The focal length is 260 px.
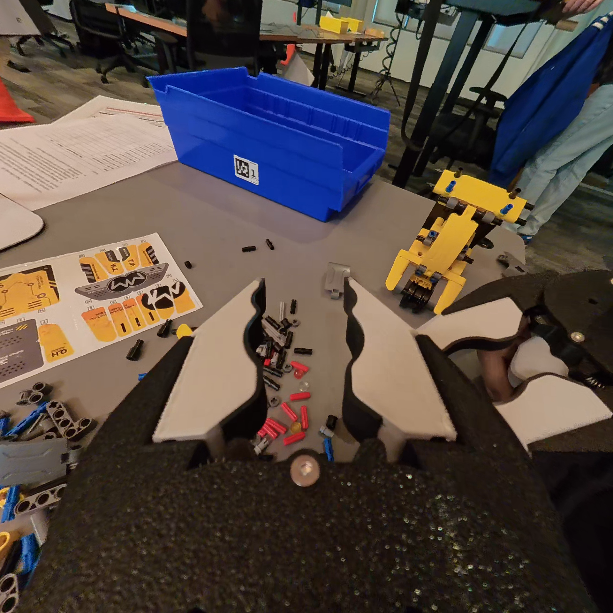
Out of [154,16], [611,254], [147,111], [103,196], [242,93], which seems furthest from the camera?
[611,254]

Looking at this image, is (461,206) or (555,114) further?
(555,114)

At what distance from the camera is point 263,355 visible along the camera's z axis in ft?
0.704

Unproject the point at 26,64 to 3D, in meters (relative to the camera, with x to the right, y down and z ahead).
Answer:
(-3.048, -2.635, 2.795)

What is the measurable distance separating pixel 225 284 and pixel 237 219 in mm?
120

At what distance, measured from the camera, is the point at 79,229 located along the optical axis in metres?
0.284

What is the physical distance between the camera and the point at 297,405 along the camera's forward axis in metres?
0.198

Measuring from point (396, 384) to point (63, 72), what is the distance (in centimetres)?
460.8

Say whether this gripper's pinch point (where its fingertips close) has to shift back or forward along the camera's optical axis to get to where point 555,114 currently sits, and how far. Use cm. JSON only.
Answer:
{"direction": "forward", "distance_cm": 111.2}

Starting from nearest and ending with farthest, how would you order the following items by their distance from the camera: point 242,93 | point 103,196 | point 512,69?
point 103,196
point 242,93
point 512,69

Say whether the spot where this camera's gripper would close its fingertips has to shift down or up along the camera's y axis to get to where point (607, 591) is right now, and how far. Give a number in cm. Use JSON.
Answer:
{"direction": "down", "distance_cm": 26.2}

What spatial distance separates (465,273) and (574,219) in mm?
3092

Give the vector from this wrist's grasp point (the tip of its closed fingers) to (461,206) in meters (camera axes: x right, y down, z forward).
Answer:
(0.139, -0.075, 0.077)

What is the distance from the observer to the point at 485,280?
335 mm

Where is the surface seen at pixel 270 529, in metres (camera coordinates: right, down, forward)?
(-0.006, 0.038, 0.044)

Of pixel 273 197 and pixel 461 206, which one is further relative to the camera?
pixel 273 197

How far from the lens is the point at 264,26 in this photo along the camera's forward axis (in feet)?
7.649

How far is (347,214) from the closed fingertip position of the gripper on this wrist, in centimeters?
27.6

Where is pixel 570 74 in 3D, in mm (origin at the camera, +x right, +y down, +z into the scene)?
(1210, -1060, 1177)

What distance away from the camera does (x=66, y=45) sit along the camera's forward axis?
3.437 meters

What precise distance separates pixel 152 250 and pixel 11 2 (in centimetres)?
21.8

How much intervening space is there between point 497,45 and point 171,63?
6.276 m

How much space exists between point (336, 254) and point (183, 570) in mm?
309

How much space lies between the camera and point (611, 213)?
2.550 meters

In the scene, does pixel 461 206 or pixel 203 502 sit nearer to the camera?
pixel 203 502

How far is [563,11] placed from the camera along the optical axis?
917mm

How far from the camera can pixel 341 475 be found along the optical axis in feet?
0.168
